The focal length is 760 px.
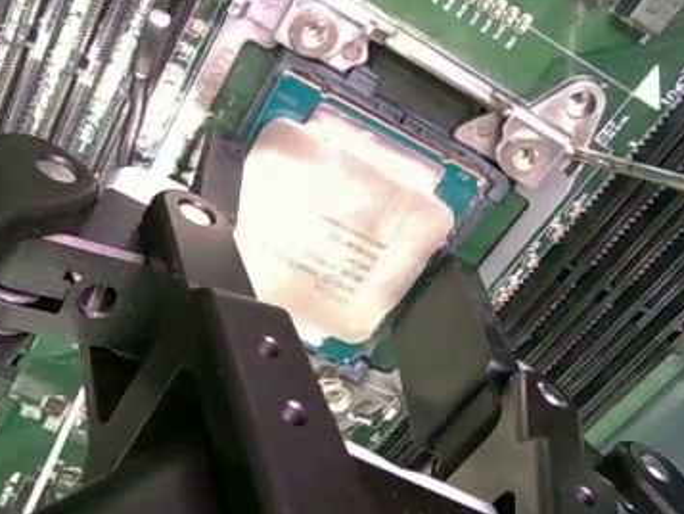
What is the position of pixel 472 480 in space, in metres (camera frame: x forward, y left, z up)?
(0.114, -0.019, -0.033)

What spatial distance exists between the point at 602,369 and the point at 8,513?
0.16 meters

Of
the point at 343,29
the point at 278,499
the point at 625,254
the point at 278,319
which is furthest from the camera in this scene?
the point at 625,254

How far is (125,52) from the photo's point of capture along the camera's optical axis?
0.14 meters

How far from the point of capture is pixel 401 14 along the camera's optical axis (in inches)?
5.55

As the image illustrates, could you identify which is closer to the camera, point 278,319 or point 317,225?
point 278,319

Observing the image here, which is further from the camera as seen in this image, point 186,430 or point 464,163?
point 464,163

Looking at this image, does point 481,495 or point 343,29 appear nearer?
point 481,495

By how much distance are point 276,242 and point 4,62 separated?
0.06 meters

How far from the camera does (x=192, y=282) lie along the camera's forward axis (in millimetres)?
97

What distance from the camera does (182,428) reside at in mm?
90

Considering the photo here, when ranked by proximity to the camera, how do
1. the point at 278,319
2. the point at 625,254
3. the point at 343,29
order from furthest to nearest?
the point at 625,254, the point at 343,29, the point at 278,319

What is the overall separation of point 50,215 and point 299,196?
60 mm

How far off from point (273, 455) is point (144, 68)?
0.10m

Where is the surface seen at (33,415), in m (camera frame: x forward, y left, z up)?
(0.189, 0.080, -0.041)

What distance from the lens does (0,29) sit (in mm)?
137

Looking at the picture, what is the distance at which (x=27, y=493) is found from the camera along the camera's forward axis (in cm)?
20.3

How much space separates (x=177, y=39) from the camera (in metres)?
0.14

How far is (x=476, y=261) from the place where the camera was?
6.56 inches

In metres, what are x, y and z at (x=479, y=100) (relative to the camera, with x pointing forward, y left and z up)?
(0.147, -0.026, 0.029)

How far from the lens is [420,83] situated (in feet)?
0.48

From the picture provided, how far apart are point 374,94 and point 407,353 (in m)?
0.05

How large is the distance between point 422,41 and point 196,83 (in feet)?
0.14
